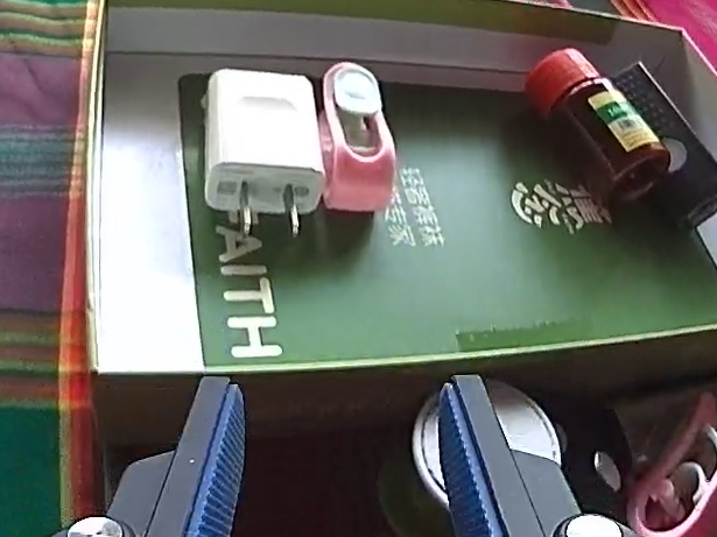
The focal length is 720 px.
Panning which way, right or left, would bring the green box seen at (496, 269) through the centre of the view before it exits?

Right

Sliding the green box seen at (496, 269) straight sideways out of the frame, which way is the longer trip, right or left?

Left

